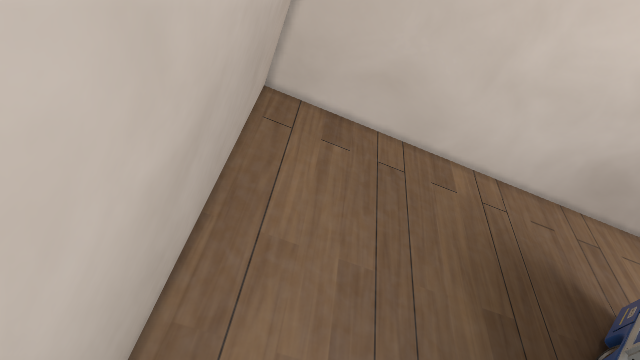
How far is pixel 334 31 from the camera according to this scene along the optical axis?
1.525 meters

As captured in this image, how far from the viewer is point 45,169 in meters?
0.232

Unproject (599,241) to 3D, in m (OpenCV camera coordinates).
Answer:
(1.360, 0.299, 1.854)

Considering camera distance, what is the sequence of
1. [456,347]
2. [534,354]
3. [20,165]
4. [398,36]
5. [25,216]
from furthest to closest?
[398,36], [534,354], [456,347], [25,216], [20,165]

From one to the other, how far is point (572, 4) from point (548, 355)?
121.1 centimetres

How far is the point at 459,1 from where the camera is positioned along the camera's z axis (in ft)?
4.588

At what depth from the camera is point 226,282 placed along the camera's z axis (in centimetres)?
99.7

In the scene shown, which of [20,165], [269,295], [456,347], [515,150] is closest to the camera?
[20,165]

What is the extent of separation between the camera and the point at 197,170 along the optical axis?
0.786 m

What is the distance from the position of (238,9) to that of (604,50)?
4.896 ft

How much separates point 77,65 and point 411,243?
1.260 metres

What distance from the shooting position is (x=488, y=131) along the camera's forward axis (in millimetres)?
1735

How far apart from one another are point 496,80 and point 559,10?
0.313 meters

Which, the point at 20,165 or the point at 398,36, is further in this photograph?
the point at 398,36

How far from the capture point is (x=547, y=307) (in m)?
1.387

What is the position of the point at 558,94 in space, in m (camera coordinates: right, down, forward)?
(0.990, -0.355, 1.582)

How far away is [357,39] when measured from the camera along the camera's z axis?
153.5 cm

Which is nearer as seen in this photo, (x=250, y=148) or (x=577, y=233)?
(x=250, y=148)

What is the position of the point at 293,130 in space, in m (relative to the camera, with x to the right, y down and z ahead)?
(-0.109, -0.203, 1.565)

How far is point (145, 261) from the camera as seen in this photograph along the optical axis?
0.613 metres

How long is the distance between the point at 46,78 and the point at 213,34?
1.107 ft

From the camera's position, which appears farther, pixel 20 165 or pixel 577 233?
pixel 577 233

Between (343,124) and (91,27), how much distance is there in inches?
60.61
